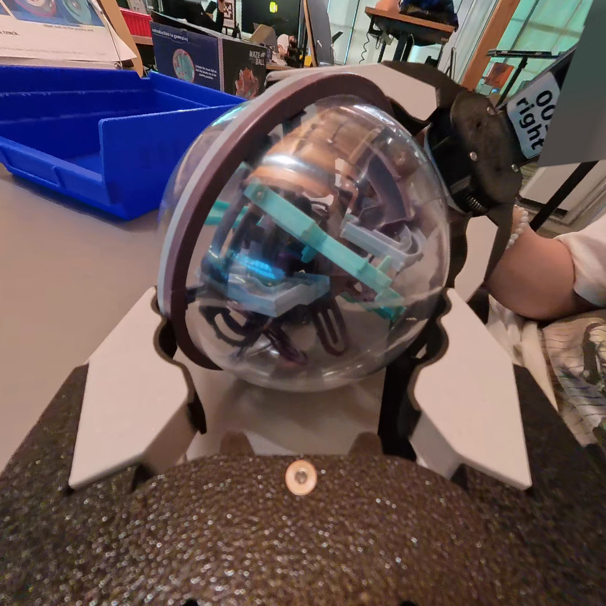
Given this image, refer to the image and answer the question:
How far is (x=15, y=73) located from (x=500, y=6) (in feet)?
14.107

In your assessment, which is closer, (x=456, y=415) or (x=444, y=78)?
(x=456, y=415)

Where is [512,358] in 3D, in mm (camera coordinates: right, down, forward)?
(250, 66, 304)

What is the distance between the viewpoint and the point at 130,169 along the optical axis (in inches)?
10.52

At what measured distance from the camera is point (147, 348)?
85mm

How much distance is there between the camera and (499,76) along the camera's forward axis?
4.196 metres

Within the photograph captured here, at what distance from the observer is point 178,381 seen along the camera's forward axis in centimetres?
7.4

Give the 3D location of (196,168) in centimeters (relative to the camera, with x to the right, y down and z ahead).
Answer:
(-3.6, -4.5, 8.6)

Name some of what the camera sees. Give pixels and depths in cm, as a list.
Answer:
- blue plastic bin [82, 131]: 38.0 cm
- grey tabletop [59, 278]: 22.1 cm

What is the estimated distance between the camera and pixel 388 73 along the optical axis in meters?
0.140

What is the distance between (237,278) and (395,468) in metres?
0.073

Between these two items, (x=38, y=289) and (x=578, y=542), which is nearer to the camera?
(x=578, y=542)

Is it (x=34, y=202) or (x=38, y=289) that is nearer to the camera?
(x=38, y=289)

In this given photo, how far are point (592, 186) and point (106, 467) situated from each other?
4697 millimetres

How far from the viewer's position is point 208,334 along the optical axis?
0.101m

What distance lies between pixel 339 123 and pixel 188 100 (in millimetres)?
508

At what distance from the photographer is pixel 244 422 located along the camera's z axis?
16.5cm

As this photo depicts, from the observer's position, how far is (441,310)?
0.381ft
